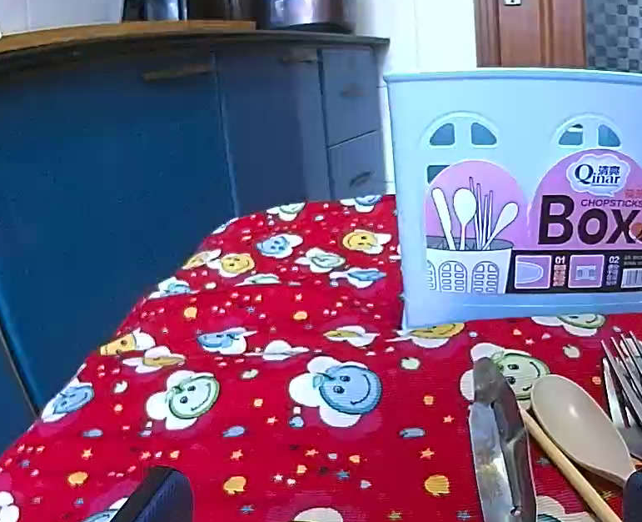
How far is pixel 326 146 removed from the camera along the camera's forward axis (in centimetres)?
118.1

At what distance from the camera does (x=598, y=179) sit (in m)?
0.212

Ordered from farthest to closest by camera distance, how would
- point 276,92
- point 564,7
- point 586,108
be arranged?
point 564,7 > point 276,92 > point 586,108

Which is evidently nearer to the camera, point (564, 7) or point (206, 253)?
point (206, 253)

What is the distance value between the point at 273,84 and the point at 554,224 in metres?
0.815

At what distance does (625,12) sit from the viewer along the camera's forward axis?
1104mm

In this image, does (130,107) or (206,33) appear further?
(206,33)

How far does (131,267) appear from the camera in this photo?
26.11 inches

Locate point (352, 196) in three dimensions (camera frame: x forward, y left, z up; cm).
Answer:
(133.7, -8.0, 16.8)

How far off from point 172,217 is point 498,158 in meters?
0.586

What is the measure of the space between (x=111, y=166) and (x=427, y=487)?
1.906ft

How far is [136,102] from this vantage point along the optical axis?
0.640 metres

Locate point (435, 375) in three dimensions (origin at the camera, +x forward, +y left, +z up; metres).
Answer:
(0.214, -0.049, -0.049)

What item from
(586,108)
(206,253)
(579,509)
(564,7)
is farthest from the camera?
(564,7)

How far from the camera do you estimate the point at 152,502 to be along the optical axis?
93 mm

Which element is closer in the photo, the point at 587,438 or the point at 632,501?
the point at 632,501

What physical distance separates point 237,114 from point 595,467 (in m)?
0.815

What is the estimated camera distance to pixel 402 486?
167 mm

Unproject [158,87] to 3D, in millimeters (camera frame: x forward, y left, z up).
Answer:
(673, 234, 245)

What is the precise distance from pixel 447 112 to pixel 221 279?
0.232 meters

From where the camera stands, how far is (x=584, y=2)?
1.143m

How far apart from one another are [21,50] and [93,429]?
43.0 centimetres

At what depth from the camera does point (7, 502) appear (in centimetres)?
17.8
